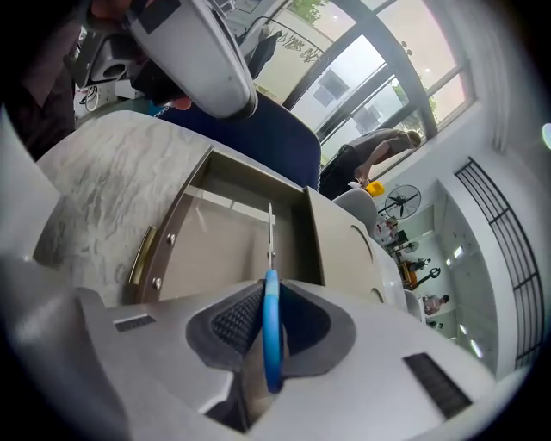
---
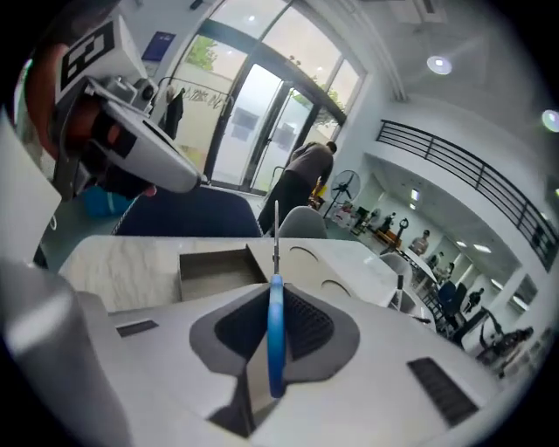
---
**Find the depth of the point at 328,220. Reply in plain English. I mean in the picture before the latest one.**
Estimated at 6.5 inches.

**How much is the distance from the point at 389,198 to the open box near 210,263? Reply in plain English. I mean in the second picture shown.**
267.0 inches

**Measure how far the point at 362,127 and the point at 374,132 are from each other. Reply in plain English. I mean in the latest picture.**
Just about 27.3 inches.

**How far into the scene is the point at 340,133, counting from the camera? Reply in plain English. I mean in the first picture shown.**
The camera is 75.0 inches from the point at 340,133.

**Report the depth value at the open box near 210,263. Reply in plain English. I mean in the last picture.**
It's roughly 9.3 inches from the lens.

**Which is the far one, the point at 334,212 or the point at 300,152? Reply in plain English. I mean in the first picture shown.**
The point at 300,152 is further.

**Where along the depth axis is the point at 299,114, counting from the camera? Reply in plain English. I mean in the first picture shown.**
About 69.3 inches from the camera.

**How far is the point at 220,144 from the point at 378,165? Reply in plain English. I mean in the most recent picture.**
Close to 201.0 inches.

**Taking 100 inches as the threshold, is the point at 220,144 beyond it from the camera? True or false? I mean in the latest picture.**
false

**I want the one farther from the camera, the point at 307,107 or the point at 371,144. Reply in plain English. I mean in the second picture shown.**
The point at 371,144 is further away.

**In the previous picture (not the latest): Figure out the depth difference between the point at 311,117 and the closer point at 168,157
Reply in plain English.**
The point at 311,117 sits 65.1 inches further back.

